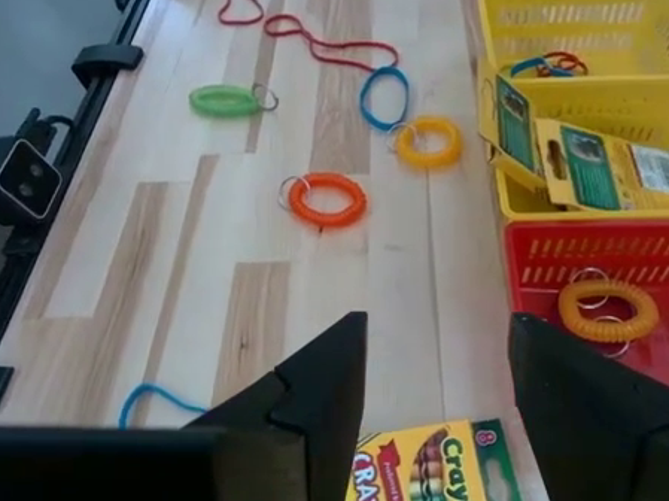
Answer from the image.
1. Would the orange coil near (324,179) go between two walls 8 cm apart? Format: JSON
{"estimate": true}
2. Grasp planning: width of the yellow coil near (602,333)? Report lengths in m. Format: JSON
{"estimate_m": 0.053}
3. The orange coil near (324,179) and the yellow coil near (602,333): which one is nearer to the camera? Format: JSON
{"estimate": "yellow coil"}
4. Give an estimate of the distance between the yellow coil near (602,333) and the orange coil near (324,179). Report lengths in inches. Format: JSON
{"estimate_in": 8.3}
